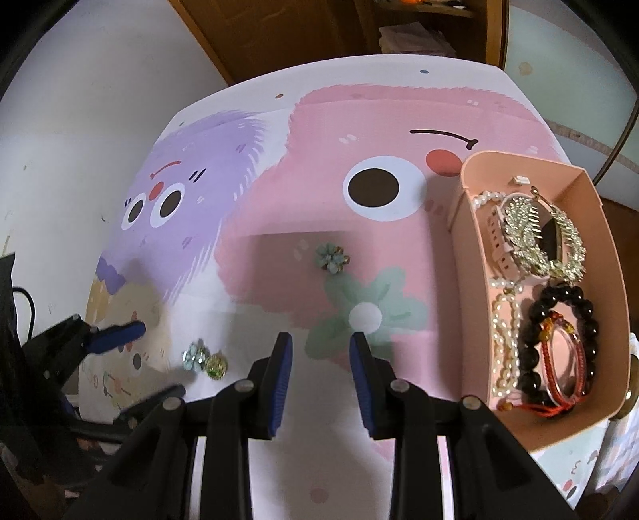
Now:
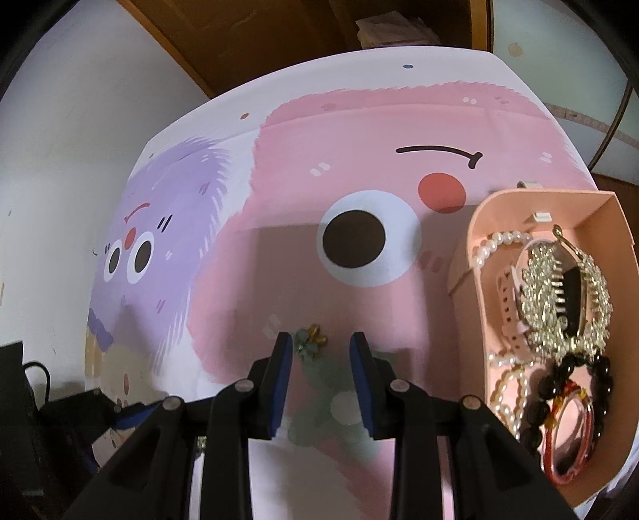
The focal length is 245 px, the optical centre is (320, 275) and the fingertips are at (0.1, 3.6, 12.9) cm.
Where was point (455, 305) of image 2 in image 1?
[453, 239]
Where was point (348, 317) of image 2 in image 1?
[367, 243]
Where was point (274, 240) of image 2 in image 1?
[306, 186]
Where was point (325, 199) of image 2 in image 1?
[351, 159]
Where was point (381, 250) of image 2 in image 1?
[395, 196]
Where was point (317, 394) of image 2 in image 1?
[337, 305]
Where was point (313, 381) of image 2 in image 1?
[333, 294]
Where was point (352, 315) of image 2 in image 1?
[370, 241]
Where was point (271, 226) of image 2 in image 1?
[304, 176]
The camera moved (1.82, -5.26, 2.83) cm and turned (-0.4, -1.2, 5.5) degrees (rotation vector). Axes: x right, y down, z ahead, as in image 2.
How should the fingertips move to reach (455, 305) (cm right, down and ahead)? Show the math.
Match in image 1: (453, 239)
Lens distortion: too large to triangulate
Estimated depth: about 12.2 cm
Right of the camera: about 7.6 cm
Down from the camera: about 1.7 cm
Offset = (right, down, depth) - fingertips = (7.6, 1.7, 12.2) - (0.1, 3.6, 12.9) = (7.5, -1.9, -0.7) cm
Is that point where the fingertips would close? no
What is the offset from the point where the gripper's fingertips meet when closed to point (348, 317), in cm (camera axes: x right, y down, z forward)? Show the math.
Match in image 1: (367, 243)
Lens distortion: small
Without the rotation = (367, 243) rotated by (0.4, 1.2, -5.5) degrees = (369, 236)
Disparity in y = 236 - 317 = -81 px
Pixels from centre = 236 - 275 = -39 px
Depth = (focal length * move down - pixels from centre * move ahead) / disparity = (245 * (-5.26) - (-39) * 2.83) / (-81) = (-1288.7 - (-110.37)) / (-81) = -1178.33 / (-81) = 14.5 cm
Right of the camera = (x - centre x) * depth / focal length = (348 - 320) * 14.5 / 245 = 1.7 cm
Down from the camera = (y - centre y) * depth / focal length = (317 - 275) * 14.5 / 245 = 2.5 cm
Offset = (right, down, depth) - fingertips = (1.7, 2.5, 14.5) - (0.1, 3.6, 12.9) = (1.6, -1.1, 1.6) cm
Is that point where the fingertips would close? no
